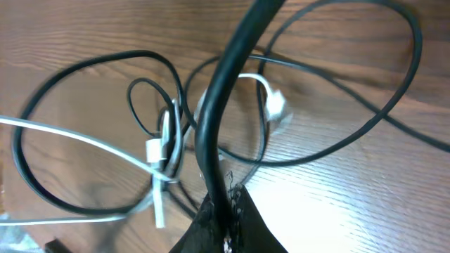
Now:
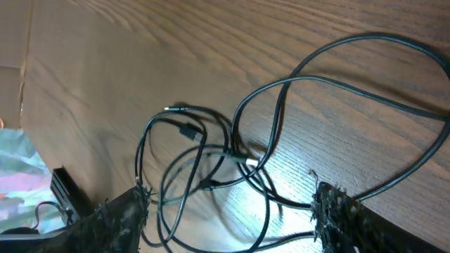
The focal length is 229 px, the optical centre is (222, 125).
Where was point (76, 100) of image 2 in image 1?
[57, 162]
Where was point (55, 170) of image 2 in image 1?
[47, 245]
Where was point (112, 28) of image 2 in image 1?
[80, 79]
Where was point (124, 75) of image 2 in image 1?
[101, 120]
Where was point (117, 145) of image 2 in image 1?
[108, 193]
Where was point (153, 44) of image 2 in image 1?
[122, 81]
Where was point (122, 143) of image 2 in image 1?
[112, 189]
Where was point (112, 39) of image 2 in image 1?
[82, 89]
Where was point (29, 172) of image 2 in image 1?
out of view
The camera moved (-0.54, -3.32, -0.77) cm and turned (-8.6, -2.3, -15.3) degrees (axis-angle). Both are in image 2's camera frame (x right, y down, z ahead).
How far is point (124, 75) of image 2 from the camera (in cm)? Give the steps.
Same point in image 1: (101, 120)
Lens distortion: small
Corrected for the turn = (101, 120) rotated by (8.6, 2.3, 15.3) degrees = (120, 55)
Parallax in y = 55 - 75 = -20 px
Pixels from centre = 55 - 125 = -70 px
Depth = (focal length · move down - pixels from centre · move ahead) / parallax = (229 · (-3.32) - (-70) · (-0.77)) / (-20) = (-760.28 - 53.9) / (-20) = -814.18 / (-20) = 40.7 cm
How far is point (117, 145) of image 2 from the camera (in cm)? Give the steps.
Same point in image 1: (108, 193)
Lens distortion: small
Corrected for the turn = (108, 193) rotated by (8.6, 2.3, 15.3) degrees = (113, 127)
Parallax in y = 127 - 145 = -18 px
Pixels from centre = 127 - 125 = 2 px
Depth = (focal length · move down - pixels from centre · move ahead) / parallax = (229 · (-3.32) - 2 · (-0.77)) / (-18) = (-760.28 - (-1.54)) / (-18) = -758.74 / (-18) = 42.2 cm
